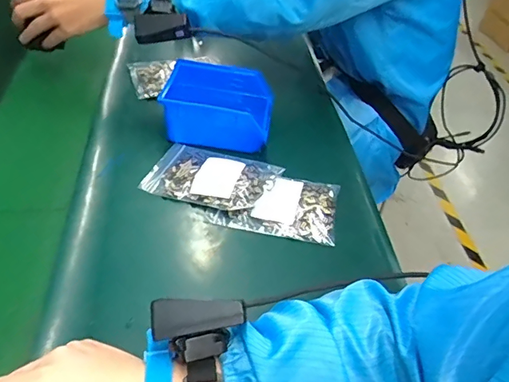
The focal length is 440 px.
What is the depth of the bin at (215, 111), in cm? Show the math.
Opposite edges: (157, 97), (271, 114)
Real size ~ 15.8 cm
Apparent size = sqrt((271 - 157)**2 + (114 - 97)**2) = 115 px
Depth = focal length * real size / apparent size = 440 * 15.8 / 115 = 60.5 cm
